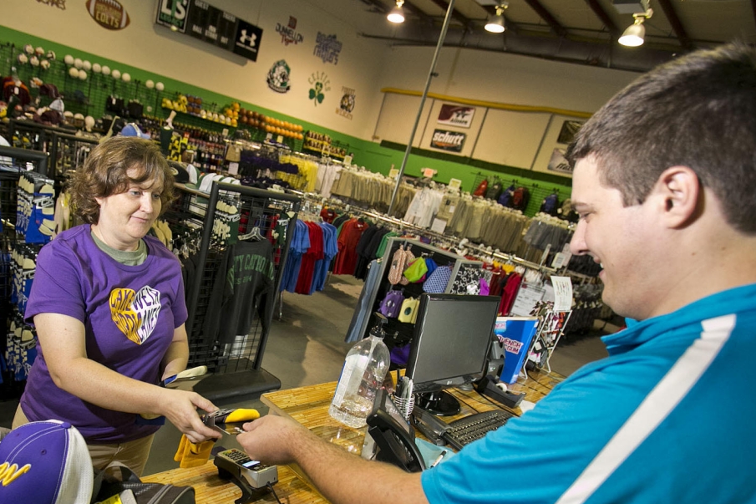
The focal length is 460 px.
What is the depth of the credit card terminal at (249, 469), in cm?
139.2
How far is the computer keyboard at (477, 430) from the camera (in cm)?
208.4
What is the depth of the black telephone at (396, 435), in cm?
143.5
